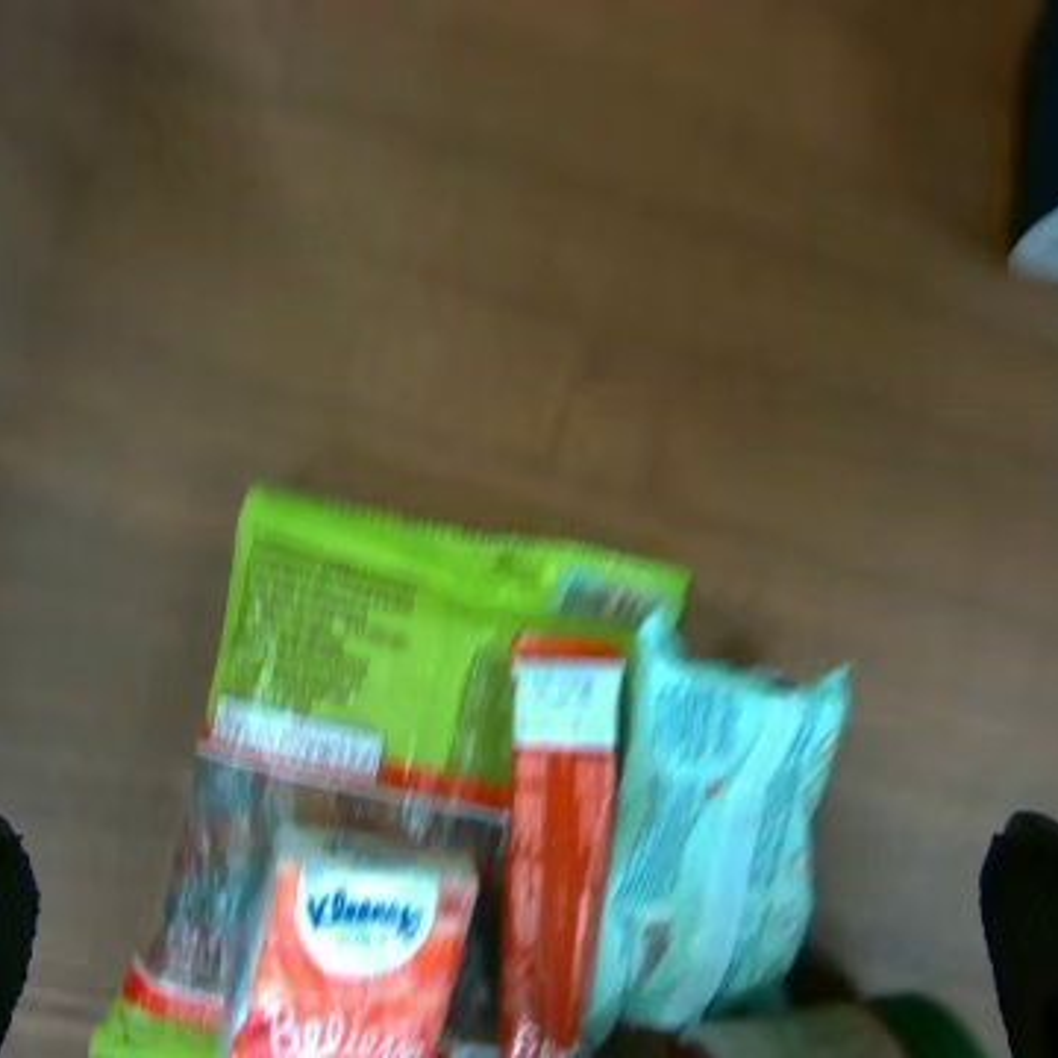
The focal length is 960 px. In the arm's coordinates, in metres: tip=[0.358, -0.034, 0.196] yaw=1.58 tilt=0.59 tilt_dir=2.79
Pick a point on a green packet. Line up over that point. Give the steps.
Green packet: at (383, 603)
Going straight down, the gripper lands at: (363, 704)
Gap right in the picture ≈ 0.005 m
Gap up in the picture ≈ 0.029 m
Picture right, in the arm's axes = (cos(yaw), sin(yaw)) = (cos(1.58), sin(1.58)) = (-0.009, 1.000)
Picture up, in the arm's axes = (-sin(yaw), cos(yaw)) = (-1.000, -0.009)
Move = gap right × picture right + gap up × picture up = 0.005 × (-0.009, 1.000) + 0.029 × (-1.000, -0.009) = (-0.029, 0.005) m
Goal = tip + move = (0.358, -0.034) + (-0.029, 0.005) = (0.329, -0.029) m
Length of the move = √((-0.029)² + 0.005²) = 0.029 m
Already lined up (within 0.02 m)? 0.029 ≥ 0.02, so no
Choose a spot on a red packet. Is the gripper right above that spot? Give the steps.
Red packet: at (565, 671)
Going straight down, the gripper lands at: (363, 704)
Gap right in the picture ≈ 0.059 m
Gap up in the picture ≈ 0.009 m
Picture right, in the arm's axes = (cos(yaw), sin(yaw)) = (cos(1.58), sin(1.58)) = (-0.009, 1.000)
Picture up, in the arm's axes = (-sin(yaw), cos(yaw)) = (-1.000, -0.009)
Move = gap right × picture right + gap up × picture up = 0.059 × (-0.009, 1.000) + 0.009 × (-1.000, -0.009) = (-0.010, 0.059) m
Goal = tip + move = (0.358, -0.034) + (-0.010, 0.059) = (0.348, 0.025) m
Length of the move = √((-0.010)² + 0.059²) = 0.060 m
Lined up (within 0.02 m)? 0.060 ≥ 0.02, so no
